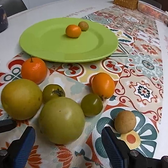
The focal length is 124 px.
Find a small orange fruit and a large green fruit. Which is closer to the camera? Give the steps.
Small orange fruit: at (73, 30), depth ≈ 25.0 cm
Large green fruit: at (61, 120), depth ≈ 11.0 cm
Comparison: 11.0 < 25.0
Answer: large green fruit
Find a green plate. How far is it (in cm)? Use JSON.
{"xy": [46, 44], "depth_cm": 24.9}
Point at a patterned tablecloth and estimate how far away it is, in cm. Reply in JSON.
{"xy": [142, 85], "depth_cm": 19.5}
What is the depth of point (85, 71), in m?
0.208
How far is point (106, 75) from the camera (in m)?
0.162
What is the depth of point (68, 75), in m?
0.201
